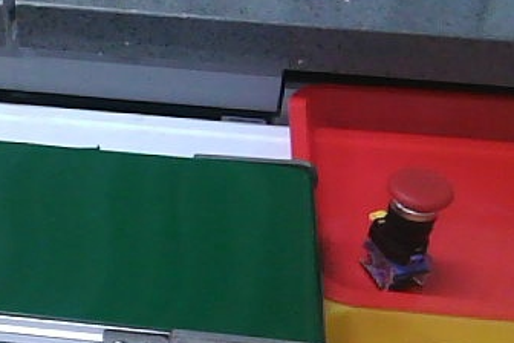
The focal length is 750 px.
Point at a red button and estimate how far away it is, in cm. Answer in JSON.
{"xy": [419, 190], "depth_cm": 44.6}
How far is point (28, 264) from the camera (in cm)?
40.9
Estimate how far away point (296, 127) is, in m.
0.585
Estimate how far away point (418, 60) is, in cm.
57.7
